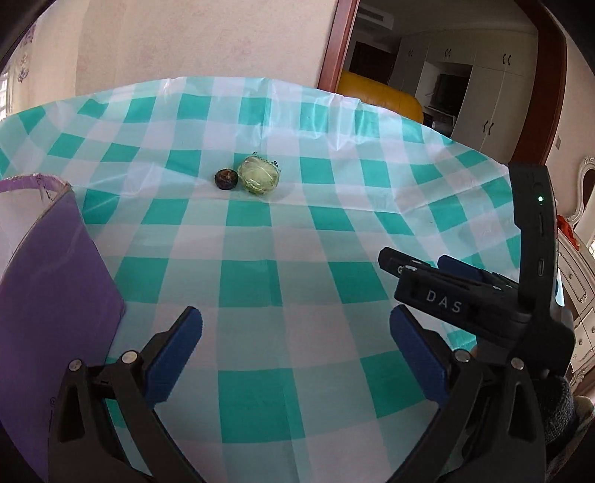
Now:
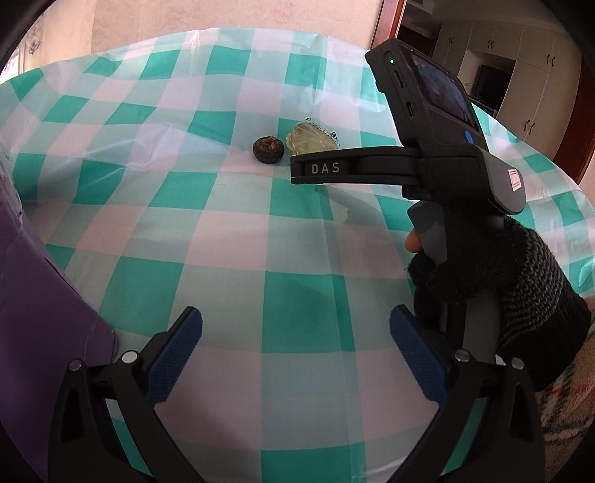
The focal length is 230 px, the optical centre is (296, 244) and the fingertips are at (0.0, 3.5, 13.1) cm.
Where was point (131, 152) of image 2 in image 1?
[124, 184]
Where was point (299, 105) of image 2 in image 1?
[250, 140]
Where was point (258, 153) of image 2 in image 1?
[218, 182]
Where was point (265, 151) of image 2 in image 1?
[223, 180]
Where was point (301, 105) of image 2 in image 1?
[252, 140]
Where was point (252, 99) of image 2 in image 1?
[213, 138]
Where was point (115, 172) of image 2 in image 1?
[112, 199]
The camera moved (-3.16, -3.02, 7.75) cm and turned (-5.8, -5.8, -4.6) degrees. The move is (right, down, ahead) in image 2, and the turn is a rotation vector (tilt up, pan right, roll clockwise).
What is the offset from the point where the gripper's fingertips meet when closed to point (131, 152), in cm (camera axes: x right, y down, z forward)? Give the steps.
Same point in image 1: (124, 184)
Lens distortion: too large to triangulate
Estimated depth ≈ 19.0 cm
Right of the camera ≈ -18.2 cm
Down from the camera ≈ -10.2 cm
Offset = (right, down, depth) - fingertips = (-18.2, -10.2, 19.0) - (0.0, 3.5, 13.1) = (-18.2, -13.7, 5.9) cm
Would closing now pinch that exact spot? no
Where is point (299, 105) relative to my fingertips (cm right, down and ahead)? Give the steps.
Same point in image 1: (250, 140)
Lens distortion: too large to triangulate
Estimated depth ≈ 27.3 cm
Right of the camera ≈ 0.4 cm
Down from the camera ≈ -19.0 cm
Offset = (right, down, depth) - fingertips = (0.4, -19.0, 27.3) - (0.0, 3.5, 13.1) = (0.4, -22.5, 14.2) cm
Would closing now pinch that exact spot? no
